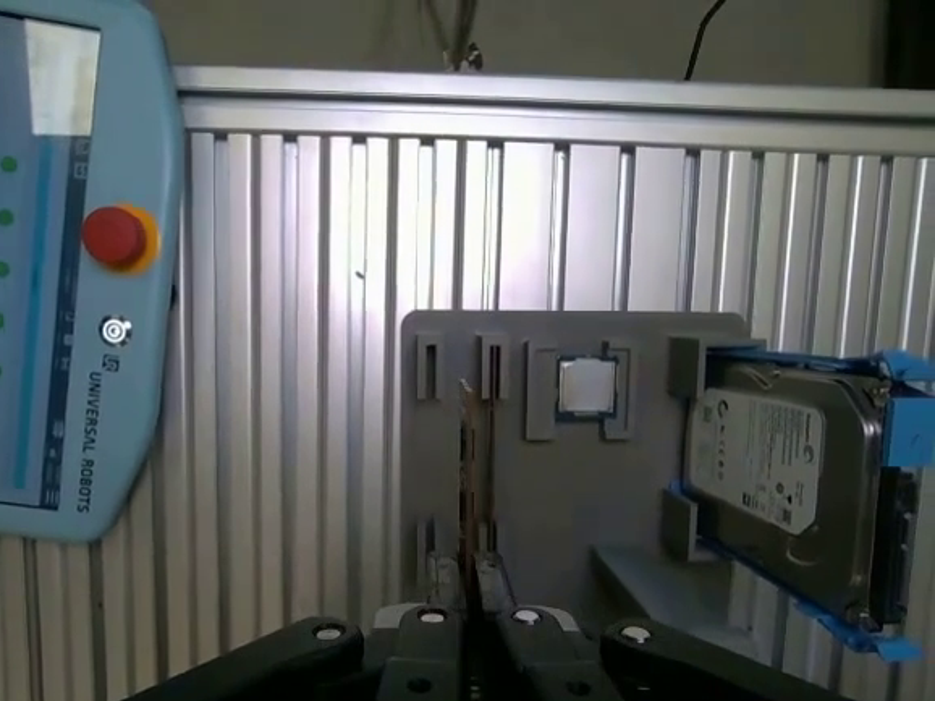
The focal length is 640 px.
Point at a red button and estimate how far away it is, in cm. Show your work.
Position in the image: (114, 233)
Edges: (93, 257), (134, 215)
Apparent size = √((134 - 93)² + (257 - 215)²) = 59 px
True size ≈ 2.9 cm
Distance from the camera = focal length × true size / apparent size = 640 × 2.9 / 59 = 31.5 cm
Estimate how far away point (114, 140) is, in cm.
33.3
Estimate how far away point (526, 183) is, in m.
0.376
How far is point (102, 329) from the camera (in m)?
0.342
